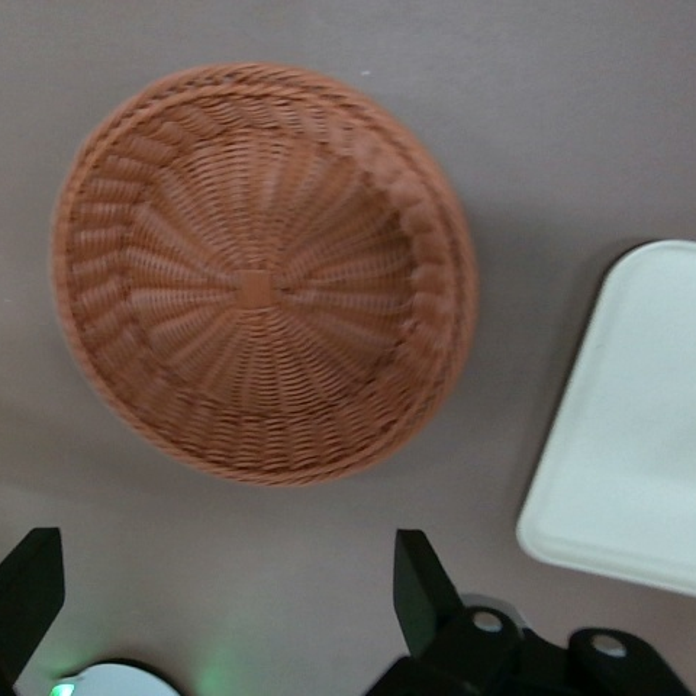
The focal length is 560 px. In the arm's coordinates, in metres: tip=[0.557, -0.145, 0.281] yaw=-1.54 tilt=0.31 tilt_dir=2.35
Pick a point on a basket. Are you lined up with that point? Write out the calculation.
Basket: at (264, 274)
Going straight down, the gripper lands at: (340, 295)
Error right in the image ≈ -0.055 m
Error up in the image ≈ 0.013 m
Image right, in the arm's axes = (cos(yaw), sin(yaw)) = (cos(-1.54), sin(-1.54)) = (0.031, -1.000)
Image up, in the arm's axes = (-sin(yaw), cos(yaw)) = (1.000, 0.031)
Move = error right × image right + error up × image up = -0.055 × (0.031, -1.000) + 0.013 × (1.000, 0.031) = (0.011, 0.055) m
Goal = tip + move = (0.557, -0.145) + (0.011, 0.055) = (0.568, -0.090) m
Distance to move = √(0.011² + 0.055²) = 0.056 m
Lined up (within 0.02 m)? 0.056 ≥ 0.02, so no
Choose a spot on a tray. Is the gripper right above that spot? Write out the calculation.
Tray: at (648, 421)
Going straight down, the gripper lands at: (340, 295)
Error right in the image ≈ 0.224 m
Error up in the image ≈ -0.087 m
Image right, in the arm's axes = (cos(yaw), sin(yaw)) = (cos(-1.54), sin(-1.54)) = (0.031, -1.000)
Image up, in the arm's axes = (-sin(yaw), cos(yaw)) = (1.000, 0.031)
Move = error right × image right + error up × image up = 0.224 × (0.031, -1.000) + (-0.087) × (1.000, 0.031) = (-0.080, -0.227) m
Goal = tip + move = (0.557, -0.145) + (-0.080, -0.227) = (0.477, -0.372) m
Distance to move = √((-0.080)² + (-0.227)²) = 0.241 m
Lined up (within 0.02 m)? 0.241 ≥ 0.02, so no
